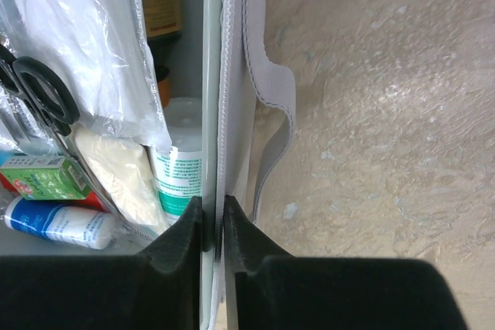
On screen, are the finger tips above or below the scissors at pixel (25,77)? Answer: below
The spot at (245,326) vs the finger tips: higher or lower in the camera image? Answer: lower
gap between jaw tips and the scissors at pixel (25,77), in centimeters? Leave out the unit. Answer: 10.5
